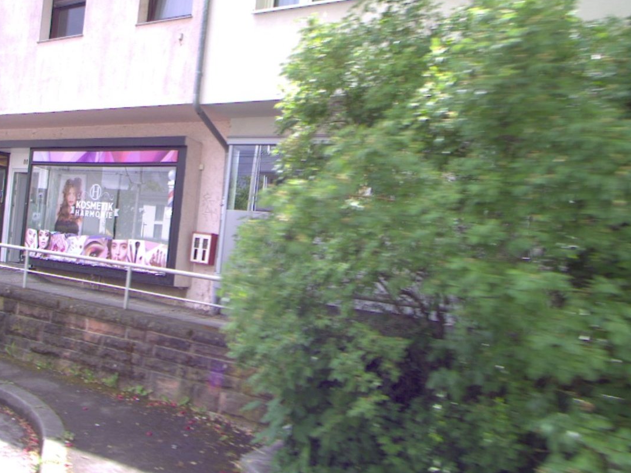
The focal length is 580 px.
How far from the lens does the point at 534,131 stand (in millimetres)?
2259

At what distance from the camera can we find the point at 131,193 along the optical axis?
10.6 m

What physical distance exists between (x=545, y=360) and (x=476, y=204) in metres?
0.58

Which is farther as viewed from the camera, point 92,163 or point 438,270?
point 92,163

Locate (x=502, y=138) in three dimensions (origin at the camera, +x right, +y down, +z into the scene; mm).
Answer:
(684, -348, 2316)

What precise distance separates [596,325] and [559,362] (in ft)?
0.87

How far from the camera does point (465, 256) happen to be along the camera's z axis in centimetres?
224

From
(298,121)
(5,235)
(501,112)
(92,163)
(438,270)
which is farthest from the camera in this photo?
(5,235)

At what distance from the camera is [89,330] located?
209 inches

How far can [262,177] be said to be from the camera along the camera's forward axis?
924cm

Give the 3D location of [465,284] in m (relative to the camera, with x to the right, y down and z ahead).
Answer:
(0.52, 0.17, 2.13)

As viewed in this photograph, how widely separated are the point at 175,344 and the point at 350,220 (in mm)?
3119

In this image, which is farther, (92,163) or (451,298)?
(92,163)

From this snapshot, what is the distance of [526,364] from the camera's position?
256 cm

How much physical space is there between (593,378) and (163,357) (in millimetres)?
3660

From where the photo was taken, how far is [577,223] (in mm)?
2183

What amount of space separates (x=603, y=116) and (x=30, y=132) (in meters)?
11.7

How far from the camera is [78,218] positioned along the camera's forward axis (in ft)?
36.3

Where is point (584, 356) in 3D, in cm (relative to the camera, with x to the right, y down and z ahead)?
(87, 38, 202)

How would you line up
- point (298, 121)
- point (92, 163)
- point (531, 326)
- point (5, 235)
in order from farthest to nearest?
1. point (5, 235)
2. point (92, 163)
3. point (298, 121)
4. point (531, 326)

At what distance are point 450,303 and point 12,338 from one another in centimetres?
522

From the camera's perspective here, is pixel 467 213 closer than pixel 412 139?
Yes

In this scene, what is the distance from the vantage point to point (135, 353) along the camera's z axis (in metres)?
5.07
